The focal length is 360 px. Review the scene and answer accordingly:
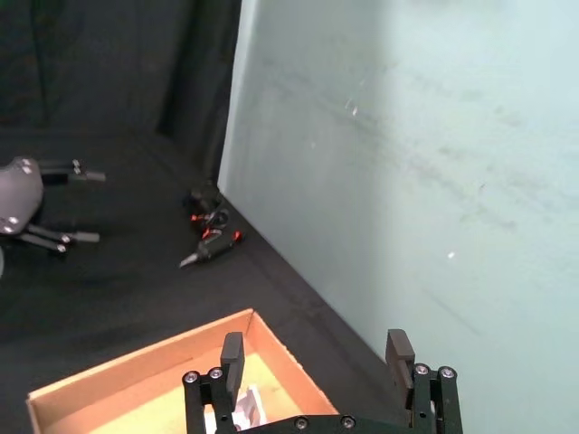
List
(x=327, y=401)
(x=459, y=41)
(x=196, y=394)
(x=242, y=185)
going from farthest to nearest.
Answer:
(x=242, y=185) → (x=459, y=41) → (x=327, y=401) → (x=196, y=394)

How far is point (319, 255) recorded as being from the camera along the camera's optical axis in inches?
34.73

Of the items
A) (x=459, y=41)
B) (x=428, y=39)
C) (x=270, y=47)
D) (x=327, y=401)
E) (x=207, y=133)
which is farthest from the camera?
(x=207, y=133)

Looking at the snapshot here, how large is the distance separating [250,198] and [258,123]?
0.739 ft

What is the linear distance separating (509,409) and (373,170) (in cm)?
47.8

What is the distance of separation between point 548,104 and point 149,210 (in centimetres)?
59.5

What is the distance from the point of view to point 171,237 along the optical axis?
1.671 ft

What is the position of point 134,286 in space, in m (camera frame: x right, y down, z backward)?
(-0.181, 0.080, -0.416)

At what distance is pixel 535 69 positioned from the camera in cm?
49.4

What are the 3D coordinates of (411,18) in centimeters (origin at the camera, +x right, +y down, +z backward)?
(21.6, -35.2, -62.2)

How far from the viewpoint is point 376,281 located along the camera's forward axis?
757mm

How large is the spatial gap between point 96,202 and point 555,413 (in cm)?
75.7

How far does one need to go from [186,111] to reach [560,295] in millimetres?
899

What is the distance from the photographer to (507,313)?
56.6 centimetres

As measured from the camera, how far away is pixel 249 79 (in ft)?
3.314

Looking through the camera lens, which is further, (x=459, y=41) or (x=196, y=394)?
(x=459, y=41)

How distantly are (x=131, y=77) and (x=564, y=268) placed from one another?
2.936 feet

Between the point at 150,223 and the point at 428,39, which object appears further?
the point at 428,39

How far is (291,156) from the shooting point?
36.01 inches

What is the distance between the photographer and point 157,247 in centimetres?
48.3

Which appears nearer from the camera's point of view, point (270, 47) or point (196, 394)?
point (196, 394)

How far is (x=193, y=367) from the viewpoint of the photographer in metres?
0.350

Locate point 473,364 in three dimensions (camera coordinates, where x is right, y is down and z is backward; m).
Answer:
(0.324, 0.258, -0.620)
